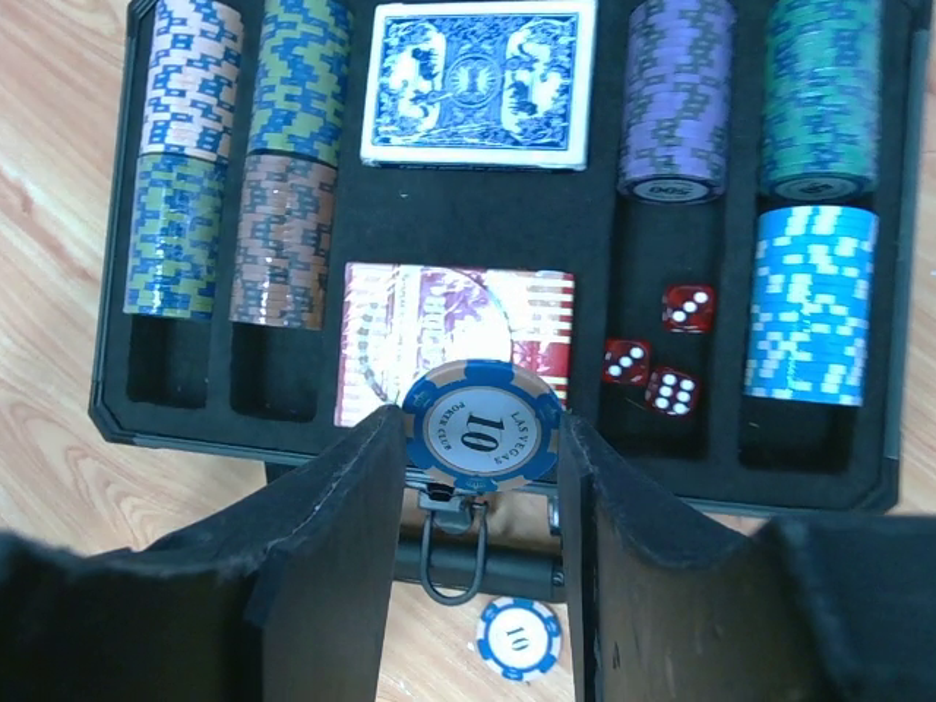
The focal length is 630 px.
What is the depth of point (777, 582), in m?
0.034
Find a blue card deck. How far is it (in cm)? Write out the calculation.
Pixel: (478, 65)
Endpoints: (369, 79), (590, 85)
Size in the image = sqrt((590 - 369)**2 + (85 - 79)**2) = 221 px
Real size ~ 8.9 cm
Depth = focal length * real size / size in the image = 630 * 8.9 / 221 = 25.4 cm
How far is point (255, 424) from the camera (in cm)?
26.3
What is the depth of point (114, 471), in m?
0.332
